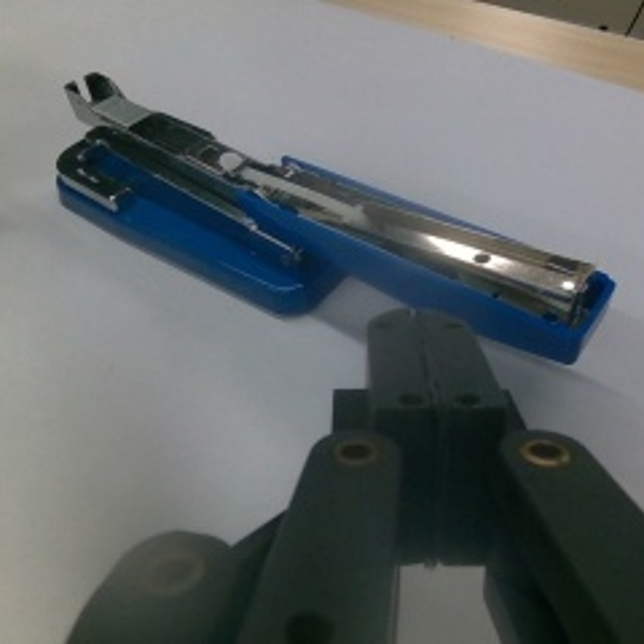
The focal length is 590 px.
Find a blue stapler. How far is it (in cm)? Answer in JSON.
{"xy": [277, 229], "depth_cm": 18.5}
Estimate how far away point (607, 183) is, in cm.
22.7
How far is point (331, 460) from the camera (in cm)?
6.8
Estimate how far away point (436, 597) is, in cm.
13.2
